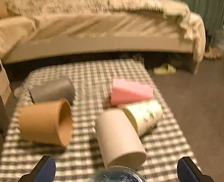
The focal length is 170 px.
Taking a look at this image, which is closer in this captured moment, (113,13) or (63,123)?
(63,123)

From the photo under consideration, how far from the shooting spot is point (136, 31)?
127.2 cm

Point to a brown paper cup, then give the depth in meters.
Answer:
(45, 124), 0.262 meters

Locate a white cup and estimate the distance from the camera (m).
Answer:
(119, 141), 0.243 m

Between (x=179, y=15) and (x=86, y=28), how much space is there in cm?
75.7

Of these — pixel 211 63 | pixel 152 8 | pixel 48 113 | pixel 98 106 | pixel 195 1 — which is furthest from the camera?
pixel 195 1

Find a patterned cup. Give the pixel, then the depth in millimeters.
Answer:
[145, 114], 302 millimeters

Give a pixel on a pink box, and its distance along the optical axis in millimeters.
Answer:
(131, 92), 367 millimeters

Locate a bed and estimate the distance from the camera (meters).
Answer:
(100,27), 1.218 meters

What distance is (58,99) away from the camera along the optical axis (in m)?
0.362

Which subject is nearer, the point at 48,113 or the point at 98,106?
the point at 48,113

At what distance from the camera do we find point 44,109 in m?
0.274

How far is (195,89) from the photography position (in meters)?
1.353

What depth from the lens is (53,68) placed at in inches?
21.59

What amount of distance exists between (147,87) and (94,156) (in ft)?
0.646

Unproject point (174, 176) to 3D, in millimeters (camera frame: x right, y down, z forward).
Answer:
(113, 150, 255)

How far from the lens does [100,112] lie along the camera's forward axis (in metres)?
0.384

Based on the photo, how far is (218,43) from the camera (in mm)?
2136

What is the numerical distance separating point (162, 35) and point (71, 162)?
1.285m

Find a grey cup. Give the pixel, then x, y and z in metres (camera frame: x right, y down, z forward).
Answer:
[52, 92], at (-0.133, 0.001, 0.352)

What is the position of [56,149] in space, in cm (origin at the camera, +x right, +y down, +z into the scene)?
(-10.9, 11.3, 29.7)

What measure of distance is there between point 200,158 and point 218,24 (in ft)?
10.556

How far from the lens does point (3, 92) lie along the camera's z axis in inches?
44.68
